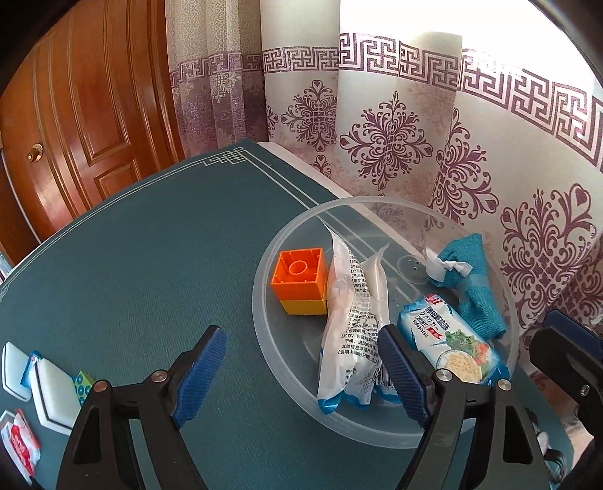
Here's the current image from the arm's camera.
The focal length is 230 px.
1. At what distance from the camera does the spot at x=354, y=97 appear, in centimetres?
20.9 cm
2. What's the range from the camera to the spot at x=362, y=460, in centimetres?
10.7 cm
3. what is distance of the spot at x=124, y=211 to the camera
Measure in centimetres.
28.3 cm
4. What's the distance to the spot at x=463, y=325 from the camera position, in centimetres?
12.6 cm
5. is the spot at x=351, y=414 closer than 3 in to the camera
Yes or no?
no
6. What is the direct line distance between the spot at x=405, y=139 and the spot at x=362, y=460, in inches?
13.9 in
